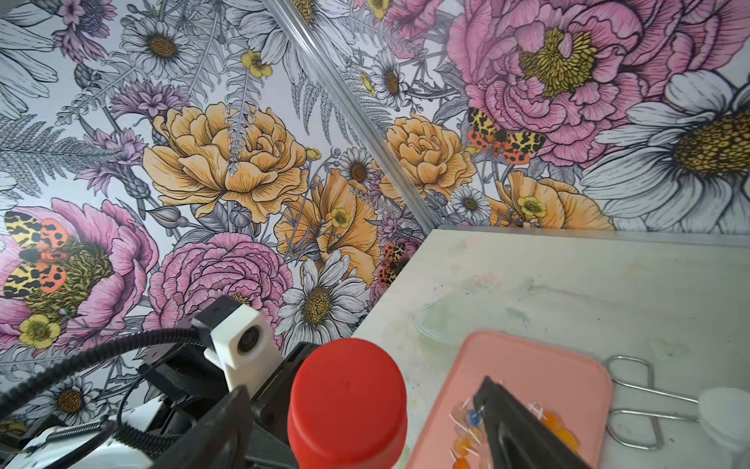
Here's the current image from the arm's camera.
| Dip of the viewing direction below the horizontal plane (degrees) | 22 degrees |
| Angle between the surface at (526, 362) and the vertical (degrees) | 89 degrees |
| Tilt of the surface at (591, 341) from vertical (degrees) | 90 degrees |
